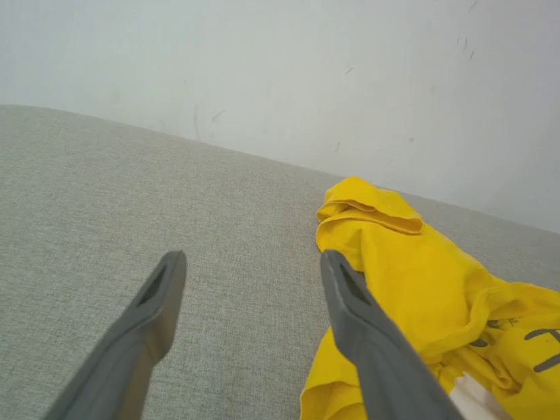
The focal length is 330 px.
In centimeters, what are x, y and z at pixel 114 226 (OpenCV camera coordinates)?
(-12.9, 1.3, 25.1)

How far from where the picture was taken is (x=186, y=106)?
22.80 inches

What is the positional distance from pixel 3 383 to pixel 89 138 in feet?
0.950

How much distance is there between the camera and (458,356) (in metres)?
0.203

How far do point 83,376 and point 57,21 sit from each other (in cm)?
63.7

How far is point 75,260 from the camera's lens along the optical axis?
8.49 inches

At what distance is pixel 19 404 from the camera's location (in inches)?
5.82

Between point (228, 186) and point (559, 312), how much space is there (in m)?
0.281

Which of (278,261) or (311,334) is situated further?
(278,261)

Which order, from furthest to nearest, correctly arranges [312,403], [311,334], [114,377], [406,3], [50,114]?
1. [406,3]
2. [50,114]
3. [311,334]
4. [312,403]
5. [114,377]

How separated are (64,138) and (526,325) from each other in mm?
447

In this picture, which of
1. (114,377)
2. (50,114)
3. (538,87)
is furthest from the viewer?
(538,87)

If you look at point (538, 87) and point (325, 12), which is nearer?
point (325, 12)

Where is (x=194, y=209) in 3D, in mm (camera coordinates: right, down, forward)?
(-77, 0, 294)

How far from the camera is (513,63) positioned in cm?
53.4

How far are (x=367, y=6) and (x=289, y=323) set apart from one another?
0.481 m

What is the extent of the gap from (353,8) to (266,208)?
364 millimetres

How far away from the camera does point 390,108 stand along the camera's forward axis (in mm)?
578

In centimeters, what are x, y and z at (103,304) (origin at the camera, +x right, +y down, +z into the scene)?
(-10.8, 5.8, 19.6)

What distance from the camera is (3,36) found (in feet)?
1.681

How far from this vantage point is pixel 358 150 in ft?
2.033

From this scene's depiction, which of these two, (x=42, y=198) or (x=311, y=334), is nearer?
(x=311, y=334)

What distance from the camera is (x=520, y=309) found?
21.6cm
